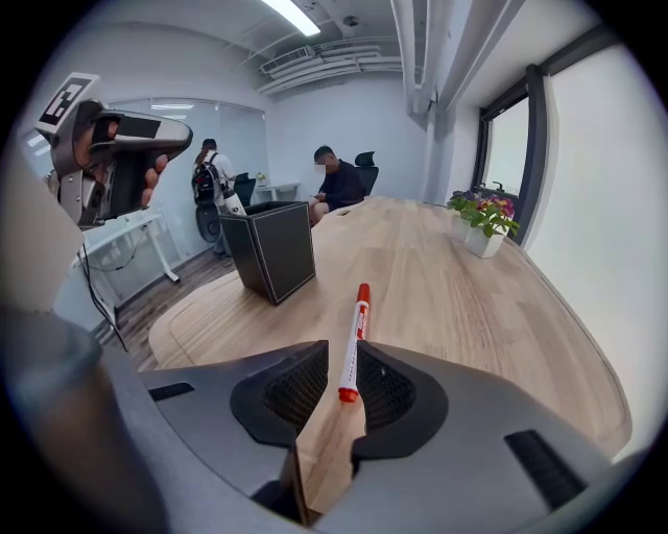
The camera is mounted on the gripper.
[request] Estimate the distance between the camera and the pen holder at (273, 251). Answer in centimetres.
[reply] 16.9
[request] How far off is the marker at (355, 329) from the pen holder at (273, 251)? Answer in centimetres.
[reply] 12.1
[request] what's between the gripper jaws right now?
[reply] a red and white marker
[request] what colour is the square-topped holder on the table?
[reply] The holder is black.
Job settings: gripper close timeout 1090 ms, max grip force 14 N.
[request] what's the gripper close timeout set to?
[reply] The gripper close timeout is set to 1090 ms.
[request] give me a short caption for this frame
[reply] A gripper reaches a marker on a wooden table, with a pen holder and potted flowers nearby in an office.
